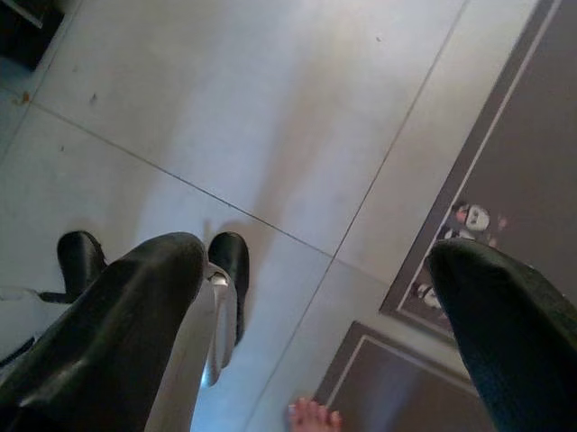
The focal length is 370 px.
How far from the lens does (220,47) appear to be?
61.9 centimetres

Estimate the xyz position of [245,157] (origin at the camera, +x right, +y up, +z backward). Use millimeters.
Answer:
(-74, 94, -623)

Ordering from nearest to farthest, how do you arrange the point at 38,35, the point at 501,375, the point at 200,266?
1. the point at 501,375
2. the point at 200,266
3. the point at 38,35

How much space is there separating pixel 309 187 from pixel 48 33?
0.511 m

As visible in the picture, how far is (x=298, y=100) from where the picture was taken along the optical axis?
0.618 m

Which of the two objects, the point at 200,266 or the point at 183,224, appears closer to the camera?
the point at 200,266

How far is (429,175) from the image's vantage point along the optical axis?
618 mm

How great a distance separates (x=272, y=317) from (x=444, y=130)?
0.435 metres

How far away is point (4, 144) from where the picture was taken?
64.3 cm

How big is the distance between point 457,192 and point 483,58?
9.13 inches

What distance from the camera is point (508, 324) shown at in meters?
0.070

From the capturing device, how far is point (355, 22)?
0.613 m

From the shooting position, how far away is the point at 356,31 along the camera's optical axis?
61.3 centimetres

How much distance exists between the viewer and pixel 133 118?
24.66 inches

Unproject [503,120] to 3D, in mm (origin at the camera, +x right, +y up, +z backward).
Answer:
(363, 158, -615)

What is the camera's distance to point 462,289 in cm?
8.7

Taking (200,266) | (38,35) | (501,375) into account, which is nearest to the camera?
(501,375)

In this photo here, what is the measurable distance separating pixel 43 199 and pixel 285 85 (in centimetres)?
47.0

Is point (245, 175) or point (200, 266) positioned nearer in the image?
point (200, 266)

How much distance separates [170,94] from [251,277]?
34.4 centimetres

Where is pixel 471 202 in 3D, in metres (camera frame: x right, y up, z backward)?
(0.309, 0.019, -0.618)

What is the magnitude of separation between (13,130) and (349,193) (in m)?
0.600

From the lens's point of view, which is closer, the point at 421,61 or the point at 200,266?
the point at 200,266
